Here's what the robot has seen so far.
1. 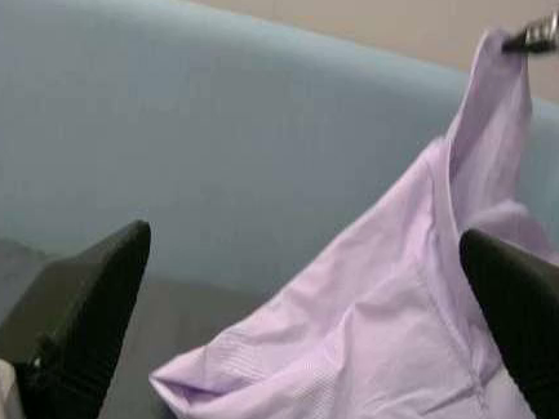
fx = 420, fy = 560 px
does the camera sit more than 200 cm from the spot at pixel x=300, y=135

No

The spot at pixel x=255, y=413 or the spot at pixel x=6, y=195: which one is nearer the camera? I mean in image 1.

The spot at pixel x=255, y=413

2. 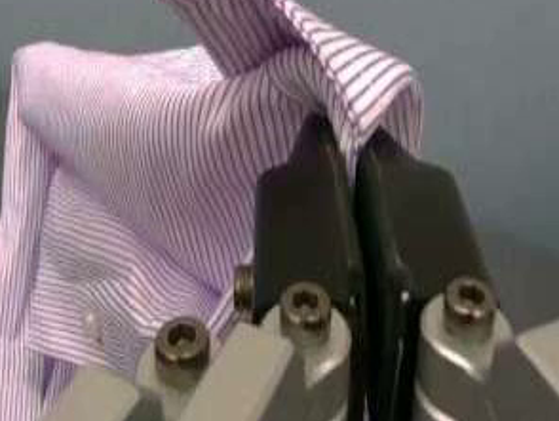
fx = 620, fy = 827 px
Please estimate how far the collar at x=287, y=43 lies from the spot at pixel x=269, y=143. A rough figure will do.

Roughly 2 cm

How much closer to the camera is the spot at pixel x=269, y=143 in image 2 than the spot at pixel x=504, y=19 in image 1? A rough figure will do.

72 cm

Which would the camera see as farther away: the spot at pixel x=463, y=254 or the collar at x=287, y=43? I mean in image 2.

The collar at x=287, y=43

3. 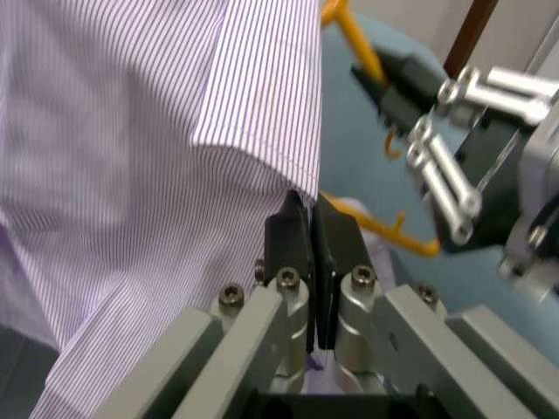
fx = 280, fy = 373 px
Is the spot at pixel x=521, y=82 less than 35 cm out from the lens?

Yes

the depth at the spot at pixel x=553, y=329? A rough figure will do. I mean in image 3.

Roughly 44 cm

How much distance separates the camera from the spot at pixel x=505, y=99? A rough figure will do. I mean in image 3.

Roughly 17 cm

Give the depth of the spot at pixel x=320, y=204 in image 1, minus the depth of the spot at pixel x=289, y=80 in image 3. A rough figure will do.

64 cm

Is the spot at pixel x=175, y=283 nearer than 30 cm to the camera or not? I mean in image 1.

No

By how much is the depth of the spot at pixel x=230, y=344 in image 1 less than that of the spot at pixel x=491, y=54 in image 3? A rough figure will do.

42 cm

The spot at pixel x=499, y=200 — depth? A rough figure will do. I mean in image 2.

Roughly 61 cm

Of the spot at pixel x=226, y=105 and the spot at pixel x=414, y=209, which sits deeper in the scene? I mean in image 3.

The spot at pixel x=414, y=209

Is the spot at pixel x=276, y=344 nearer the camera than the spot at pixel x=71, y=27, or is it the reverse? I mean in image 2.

The spot at pixel x=276, y=344

